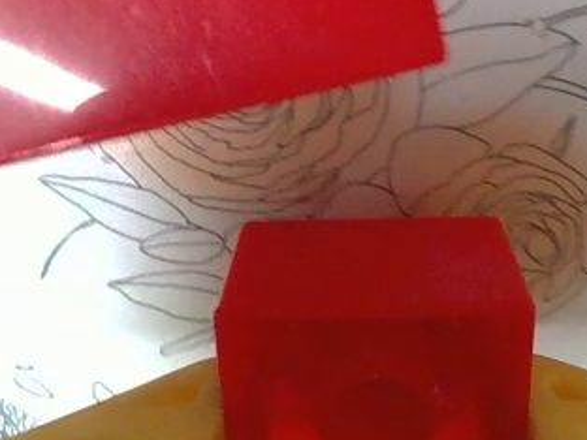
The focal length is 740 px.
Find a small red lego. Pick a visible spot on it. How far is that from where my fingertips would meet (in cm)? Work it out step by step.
Where the fingertips would meet: pixel (374, 391), depth ≈ 9.3 cm
Small red lego: pixel (373, 337), depth ≈ 7.4 cm
Forward = object depth - fingertip depth = 7.4 - 9.3 = -1.9 cm
Right of the fingertips ≈ 0.0 cm
Down from the fingertips ≈ -1.3 cm
Total distance = √(forward² + right² + down²) = √((-1.9)² + 0.0² + (-1.3)²) = 2.3 cm
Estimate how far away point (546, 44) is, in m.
0.092
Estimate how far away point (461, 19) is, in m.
0.091
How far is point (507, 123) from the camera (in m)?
0.095
